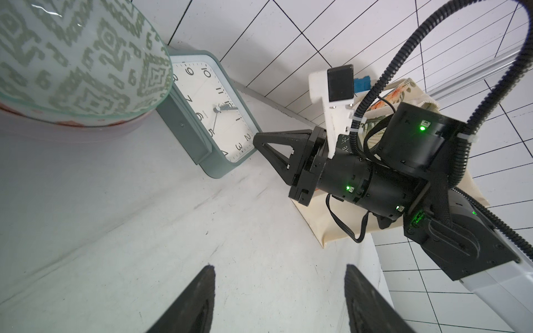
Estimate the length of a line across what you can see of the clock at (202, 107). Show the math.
True size ≈ 10.6 cm
Edge pixels: (170, 129), (233, 86)
Size in the image = √((233 − 170)² + (129 − 86)²) = 76 px
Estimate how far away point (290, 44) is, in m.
0.334
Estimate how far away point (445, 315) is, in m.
0.549
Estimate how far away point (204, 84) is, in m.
0.245
